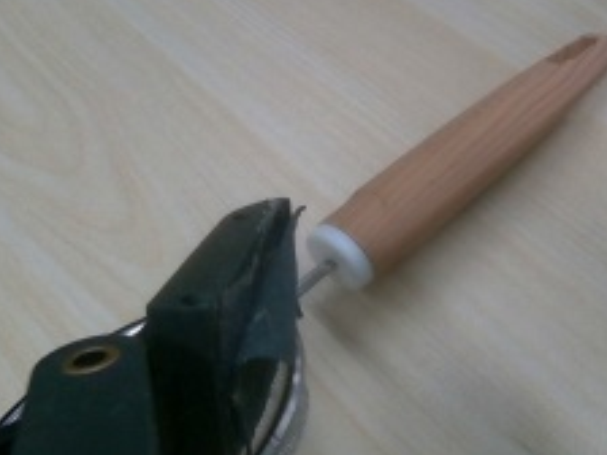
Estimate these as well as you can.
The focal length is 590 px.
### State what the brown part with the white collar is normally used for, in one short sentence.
It is a handle, used for holding a utensil or tool.

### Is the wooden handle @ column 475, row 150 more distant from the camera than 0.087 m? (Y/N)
Y.

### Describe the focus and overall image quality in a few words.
Soft, slightly blurry and low resolution.

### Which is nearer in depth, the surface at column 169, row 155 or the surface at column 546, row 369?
It's the surface at column 546, row 369.

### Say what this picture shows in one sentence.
A utensil or tool with a wooden handle and a white collar lies on a pale wood-grain surface, with a dark gripper partly covering its other end.

